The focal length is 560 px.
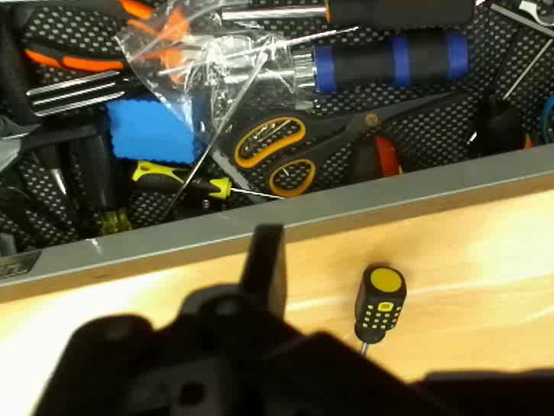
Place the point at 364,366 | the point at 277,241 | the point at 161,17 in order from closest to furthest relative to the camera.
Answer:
the point at 364,366
the point at 277,241
the point at 161,17

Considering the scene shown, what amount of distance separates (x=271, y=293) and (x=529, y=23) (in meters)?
0.424

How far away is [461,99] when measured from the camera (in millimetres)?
489

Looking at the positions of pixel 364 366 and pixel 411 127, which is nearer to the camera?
pixel 364 366

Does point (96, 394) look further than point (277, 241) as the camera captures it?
No

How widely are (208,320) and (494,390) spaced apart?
55mm

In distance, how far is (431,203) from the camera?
16.92 inches

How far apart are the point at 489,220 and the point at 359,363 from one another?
1.210ft

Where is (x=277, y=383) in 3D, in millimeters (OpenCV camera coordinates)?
(0, 29, 92)

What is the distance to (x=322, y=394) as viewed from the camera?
0.269ft

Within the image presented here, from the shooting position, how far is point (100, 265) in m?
0.460

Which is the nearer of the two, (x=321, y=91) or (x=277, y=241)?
(x=277, y=241)

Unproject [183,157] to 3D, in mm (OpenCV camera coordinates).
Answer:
(-74, -40, 477)

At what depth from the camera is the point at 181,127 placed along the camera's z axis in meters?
0.464

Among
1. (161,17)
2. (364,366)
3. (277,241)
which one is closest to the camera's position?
(364,366)

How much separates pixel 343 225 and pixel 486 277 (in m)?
0.130

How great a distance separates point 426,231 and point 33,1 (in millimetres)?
328

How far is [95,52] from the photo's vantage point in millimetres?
451

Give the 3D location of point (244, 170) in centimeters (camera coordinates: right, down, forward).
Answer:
(-2.8, -3.4, 52.5)

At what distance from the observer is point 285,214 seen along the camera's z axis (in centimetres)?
46.1

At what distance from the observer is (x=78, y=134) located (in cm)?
44.9

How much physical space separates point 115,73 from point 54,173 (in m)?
0.102

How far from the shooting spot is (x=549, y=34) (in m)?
0.454
